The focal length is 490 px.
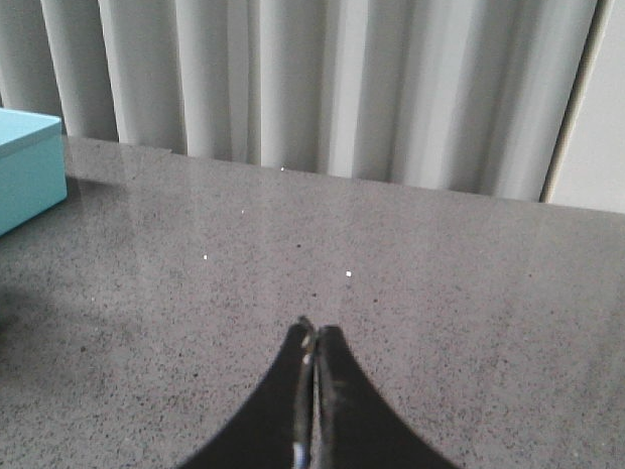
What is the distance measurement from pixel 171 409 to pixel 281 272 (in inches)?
7.41

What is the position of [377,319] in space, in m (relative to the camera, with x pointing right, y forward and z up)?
(0.060, 0.456, -0.078)

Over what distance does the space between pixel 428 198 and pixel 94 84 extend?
0.545 metres

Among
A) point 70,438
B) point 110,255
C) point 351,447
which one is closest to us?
point 351,447

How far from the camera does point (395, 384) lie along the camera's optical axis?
15.39 inches

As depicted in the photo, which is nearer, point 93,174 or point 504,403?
point 504,403

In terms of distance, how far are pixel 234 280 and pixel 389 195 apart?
282 millimetres

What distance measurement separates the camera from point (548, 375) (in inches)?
15.97

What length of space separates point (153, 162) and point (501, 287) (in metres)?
0.522

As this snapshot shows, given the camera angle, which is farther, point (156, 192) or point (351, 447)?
point (156, 192)

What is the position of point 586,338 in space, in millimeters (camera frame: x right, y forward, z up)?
(245, 446, -93)

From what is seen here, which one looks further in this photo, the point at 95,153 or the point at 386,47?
the point at 95,153

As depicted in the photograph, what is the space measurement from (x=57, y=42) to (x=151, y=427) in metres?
0.630

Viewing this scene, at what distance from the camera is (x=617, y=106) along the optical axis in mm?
604

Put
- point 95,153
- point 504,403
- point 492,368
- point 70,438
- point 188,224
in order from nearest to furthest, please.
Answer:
point 70,438 < point 504,403 < point 492,368 < point 188,224 < point 95,153

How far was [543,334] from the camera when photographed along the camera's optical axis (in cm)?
44.8

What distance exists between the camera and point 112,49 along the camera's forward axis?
72.3cm

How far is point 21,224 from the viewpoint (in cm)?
57.6

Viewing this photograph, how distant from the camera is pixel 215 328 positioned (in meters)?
0.439

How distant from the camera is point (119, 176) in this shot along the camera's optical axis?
700 millimetres

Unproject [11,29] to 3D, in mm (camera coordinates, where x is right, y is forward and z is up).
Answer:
(-453, 747, 308)

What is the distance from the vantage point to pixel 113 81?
0.749 metres

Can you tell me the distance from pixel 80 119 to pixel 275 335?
22.50 inches
